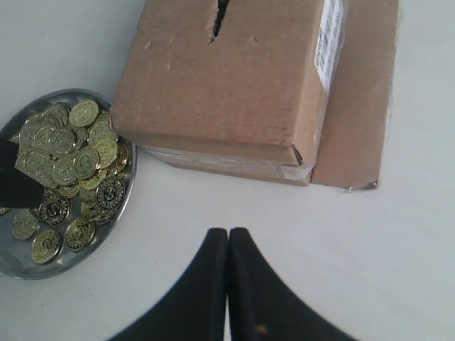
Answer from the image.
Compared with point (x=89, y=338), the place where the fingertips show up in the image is higher.
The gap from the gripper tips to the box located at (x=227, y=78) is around 13.9 cm.
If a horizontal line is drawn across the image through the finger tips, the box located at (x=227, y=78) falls above it.
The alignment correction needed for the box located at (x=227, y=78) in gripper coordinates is 0.3 cm to the right and 4.0 cm up.
